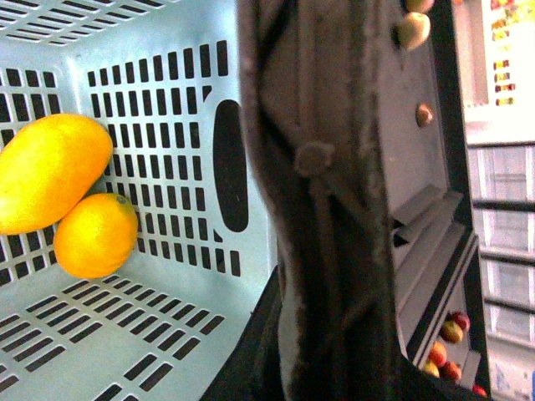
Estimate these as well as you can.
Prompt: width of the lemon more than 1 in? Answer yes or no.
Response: yes

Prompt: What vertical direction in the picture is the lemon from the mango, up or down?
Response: down

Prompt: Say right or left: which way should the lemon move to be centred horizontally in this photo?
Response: right

